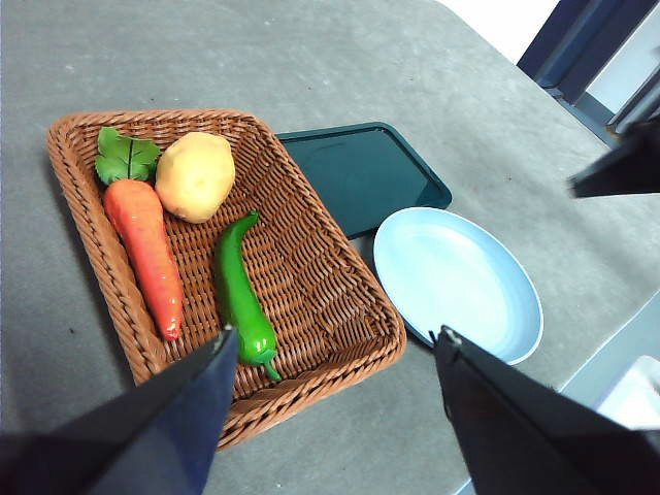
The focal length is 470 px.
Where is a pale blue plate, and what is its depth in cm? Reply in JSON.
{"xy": [446, 272], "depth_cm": 52.6}
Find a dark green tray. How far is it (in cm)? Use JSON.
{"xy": [363, 169], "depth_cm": 58.0}
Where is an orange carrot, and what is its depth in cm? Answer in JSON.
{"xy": [131, 203], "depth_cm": 36.3}
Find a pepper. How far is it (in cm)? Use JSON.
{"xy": [241, 311], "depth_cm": 34.6}
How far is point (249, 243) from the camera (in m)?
0.428
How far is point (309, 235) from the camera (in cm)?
42.0
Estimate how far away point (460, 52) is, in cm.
96.1
